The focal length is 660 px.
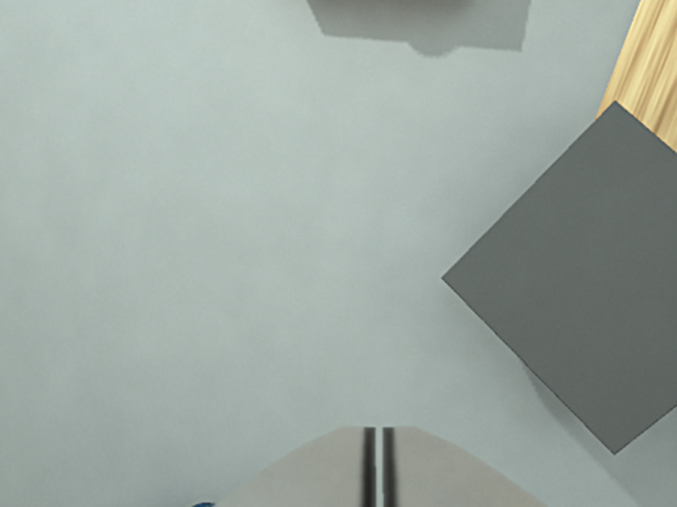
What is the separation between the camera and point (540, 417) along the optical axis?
1.315 ft

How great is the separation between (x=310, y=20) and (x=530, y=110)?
161 mm

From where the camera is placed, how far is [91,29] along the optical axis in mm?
527

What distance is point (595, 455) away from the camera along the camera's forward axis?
0.389m

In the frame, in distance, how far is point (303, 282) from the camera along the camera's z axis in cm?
46.3

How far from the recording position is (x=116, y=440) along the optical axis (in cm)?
54.5

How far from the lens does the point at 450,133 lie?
0.413 m

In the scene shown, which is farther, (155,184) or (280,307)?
(155,184)

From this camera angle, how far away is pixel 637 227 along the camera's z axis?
30.9 centimetres

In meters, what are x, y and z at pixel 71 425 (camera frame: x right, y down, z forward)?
(-0.227, 0.146, 0.565)

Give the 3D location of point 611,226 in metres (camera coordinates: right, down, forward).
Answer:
(0.131, -0.013, 0.313)

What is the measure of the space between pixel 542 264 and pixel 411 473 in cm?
26.6

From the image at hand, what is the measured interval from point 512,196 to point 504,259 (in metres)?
0.077

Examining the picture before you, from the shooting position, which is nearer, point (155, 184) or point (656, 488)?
point (656, 488)

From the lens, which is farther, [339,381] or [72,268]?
[72,268]

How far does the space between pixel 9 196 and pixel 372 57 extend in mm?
349

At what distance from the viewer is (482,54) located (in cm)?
40.1

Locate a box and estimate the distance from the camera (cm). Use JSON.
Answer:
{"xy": [611, 279], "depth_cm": 31.5}
